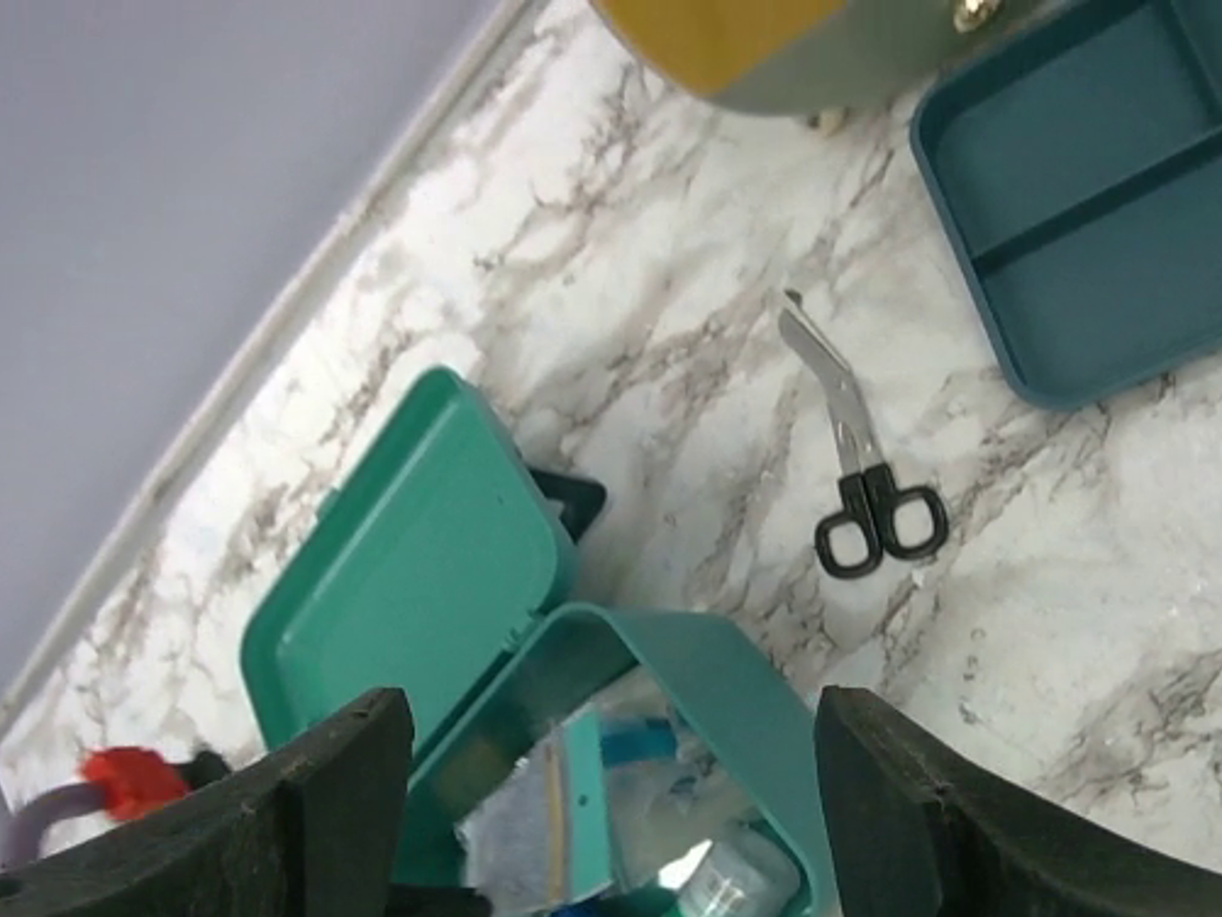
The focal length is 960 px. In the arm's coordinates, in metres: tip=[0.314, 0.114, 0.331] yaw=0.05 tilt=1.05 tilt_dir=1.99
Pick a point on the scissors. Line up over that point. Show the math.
Scissors: pixel (871, 493)
Spot straight below the gripper: (1015, 665)
Error right in the image ~ -0.060 m
Error up in the image ~ 0.079 m
Image right, in the arm's axes = (cos(yaw), sin(yaw)) = (cos(0.05), sin(0.05)) = (0.999, 0.050)
Image up, in the arm's axes = (-sin(yaw), cos(yaw)) = (-0.050, 0.999)
Move = error right * image right + error up * image up = -0.060 * (0.999, 0.050) + 0.079 * (-0.050, 0.999) = (-0.064, 0.076) m
Target = tip + move = (0.314, 0.114) + (-0.064, 0.076) = (0.250, 0.190) m
Length of the move = sqrt((-0.064)**2 + 0.076**2) = 0.099 m
Lined up before the move (within 0.02 m)? 0.099 >= 0.02, so no
